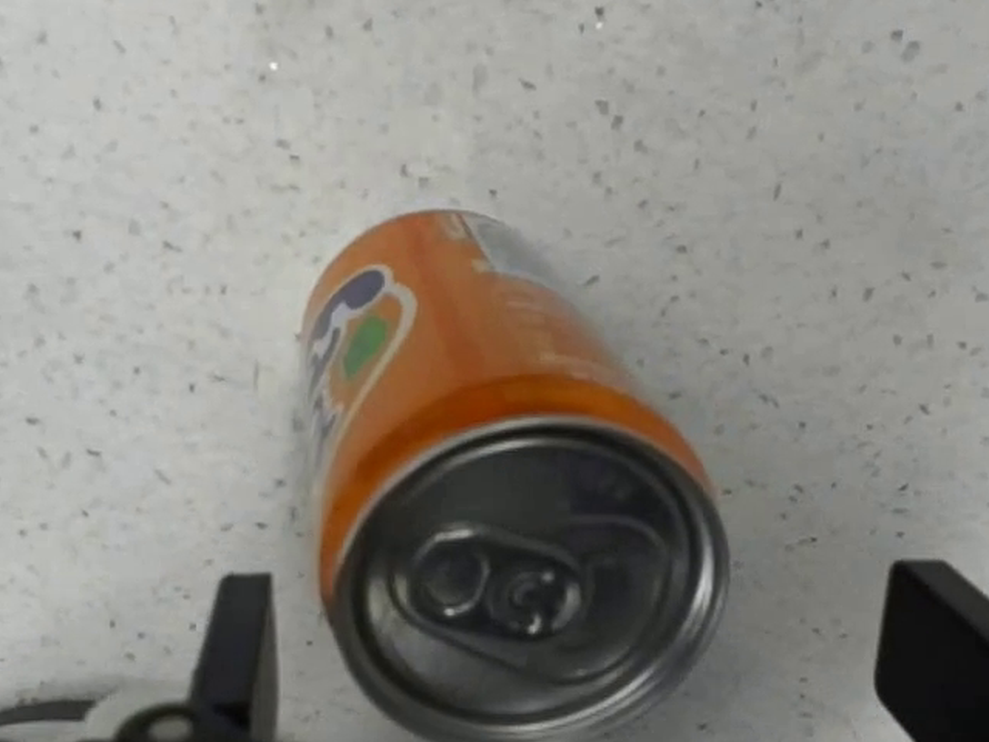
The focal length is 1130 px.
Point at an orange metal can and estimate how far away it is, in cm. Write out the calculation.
Position in the image: (518, 523)
Endpoints: (328, 612), (627, 373)
Size in pixels = sqrt((627 - 328)^2 + (612 - 373)^2) = 383 px
Physical size: about 5.2 cm
Distance = focal length * physical size / size in pixels = 1130 * 5.2 / 383 = 15.3 cm
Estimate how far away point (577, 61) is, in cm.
22.1
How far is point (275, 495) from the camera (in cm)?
26.0
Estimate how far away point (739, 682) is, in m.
0.297
